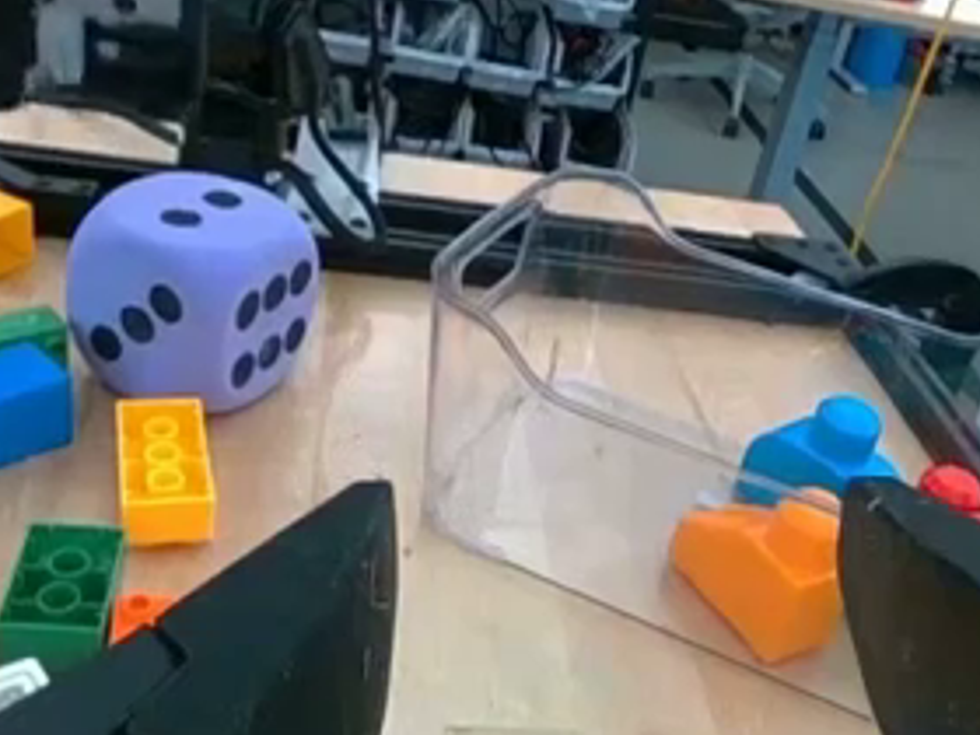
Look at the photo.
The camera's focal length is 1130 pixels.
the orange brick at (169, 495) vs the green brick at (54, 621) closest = The green brick.
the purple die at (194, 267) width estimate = 0.10m.
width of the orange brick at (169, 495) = 0.03m.
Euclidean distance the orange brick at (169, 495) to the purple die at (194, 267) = 0.09m.
